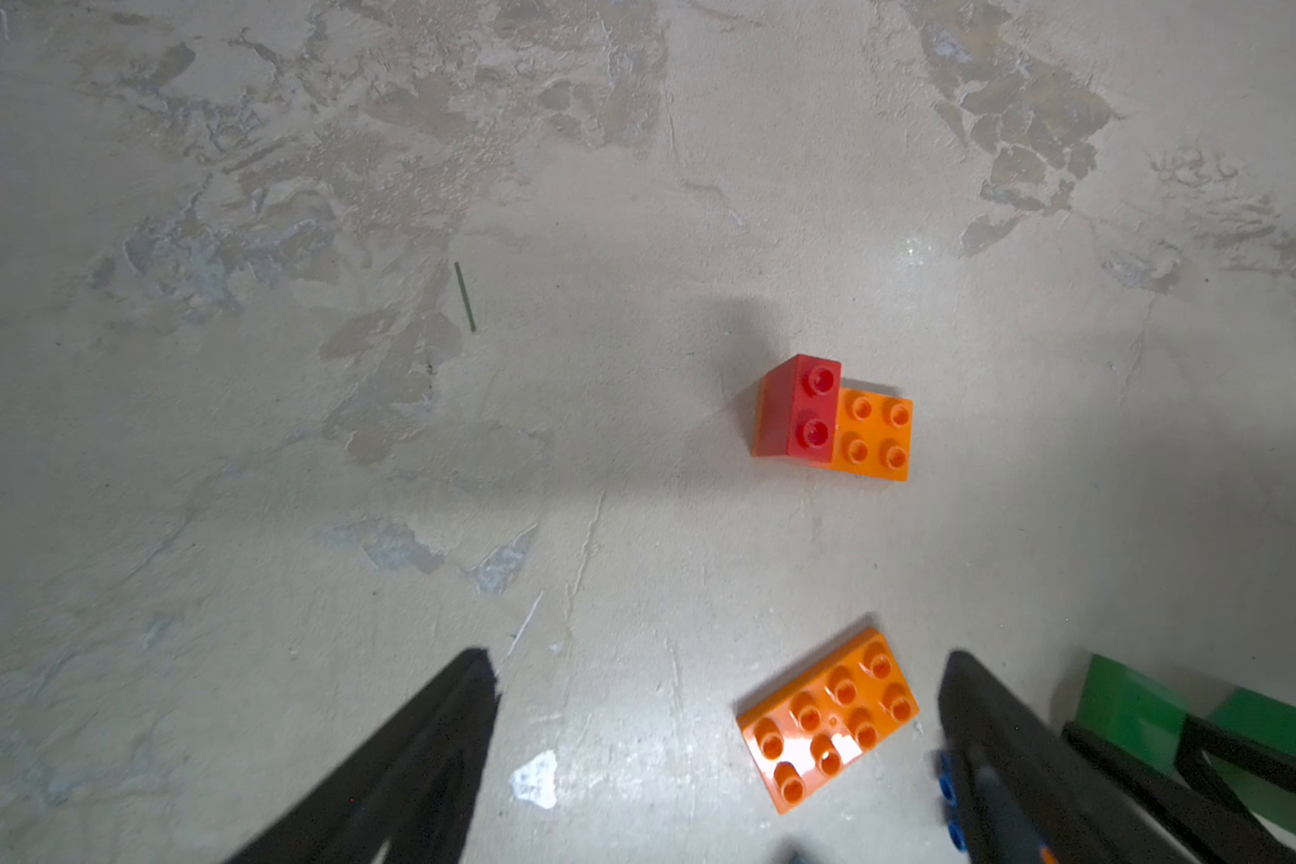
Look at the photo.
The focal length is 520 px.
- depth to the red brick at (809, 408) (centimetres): 17
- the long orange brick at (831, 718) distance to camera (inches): 8
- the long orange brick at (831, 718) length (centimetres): 6
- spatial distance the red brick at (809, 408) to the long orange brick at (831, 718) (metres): 0.11
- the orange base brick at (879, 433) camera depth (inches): 8
